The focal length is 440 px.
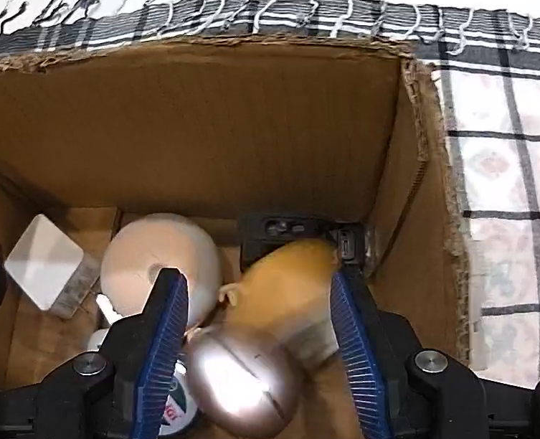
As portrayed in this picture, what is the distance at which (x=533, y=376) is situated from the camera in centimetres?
21.5

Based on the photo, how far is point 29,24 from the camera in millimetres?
381

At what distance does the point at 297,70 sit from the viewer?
0.462ft

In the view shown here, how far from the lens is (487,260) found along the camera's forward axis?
24.5 centimetres

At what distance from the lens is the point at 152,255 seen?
228mm

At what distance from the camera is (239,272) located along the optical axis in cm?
24.9

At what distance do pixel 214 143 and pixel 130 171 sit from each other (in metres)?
0.057

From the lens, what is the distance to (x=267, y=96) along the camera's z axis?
0.511 feet

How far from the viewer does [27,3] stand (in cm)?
39.8

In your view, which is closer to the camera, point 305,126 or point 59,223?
point 305,126

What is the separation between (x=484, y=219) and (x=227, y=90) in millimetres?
187

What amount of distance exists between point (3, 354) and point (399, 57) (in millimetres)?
276

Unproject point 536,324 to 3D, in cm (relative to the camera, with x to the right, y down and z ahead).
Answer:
(15.9, 6.7, 22.6)

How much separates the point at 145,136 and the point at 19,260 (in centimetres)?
12.8

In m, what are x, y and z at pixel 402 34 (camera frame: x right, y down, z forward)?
(0.107, -0.145, 0.318)

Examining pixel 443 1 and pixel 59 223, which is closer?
pixel 59 223

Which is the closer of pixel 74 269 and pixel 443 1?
pixel 74 269
